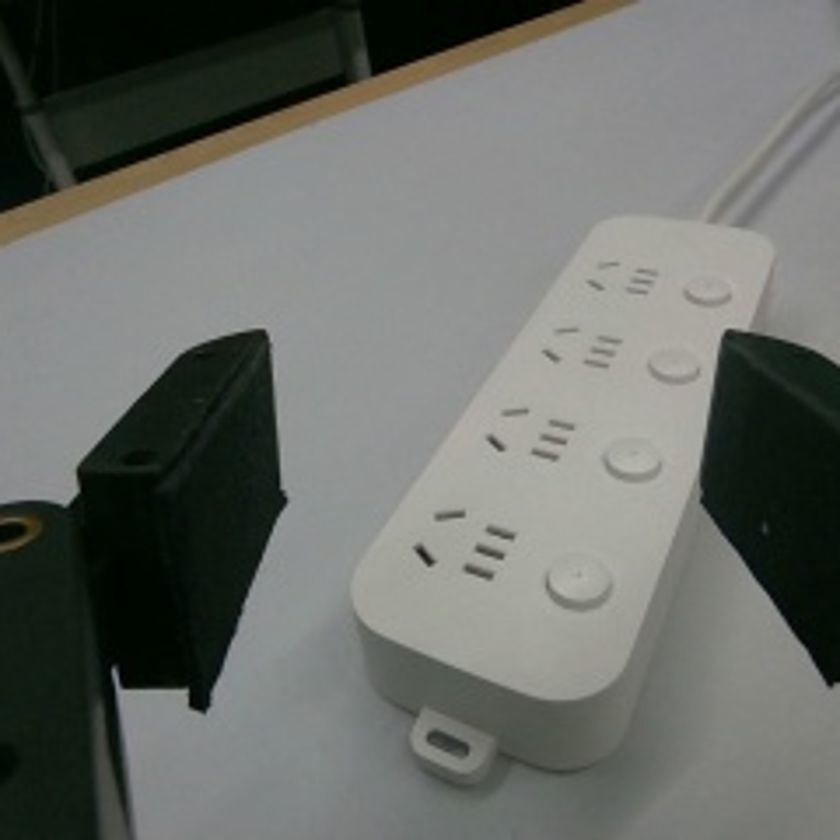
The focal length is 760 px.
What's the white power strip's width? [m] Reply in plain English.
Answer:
The width of the white power strip is 0.068 metres.
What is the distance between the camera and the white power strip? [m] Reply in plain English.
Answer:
The estimated depth of the white power strip from the camera is 0.175 metres.
